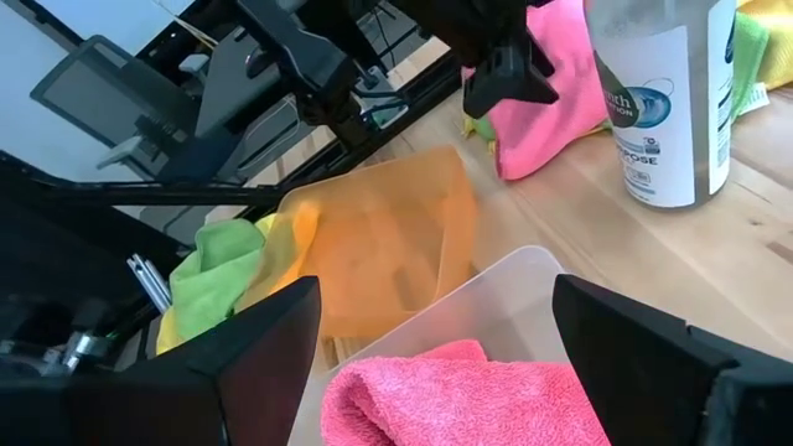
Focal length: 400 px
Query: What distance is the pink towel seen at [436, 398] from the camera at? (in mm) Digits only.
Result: 265
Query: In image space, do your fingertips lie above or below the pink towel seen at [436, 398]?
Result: above
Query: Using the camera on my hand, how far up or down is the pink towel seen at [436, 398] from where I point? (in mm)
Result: 145 down
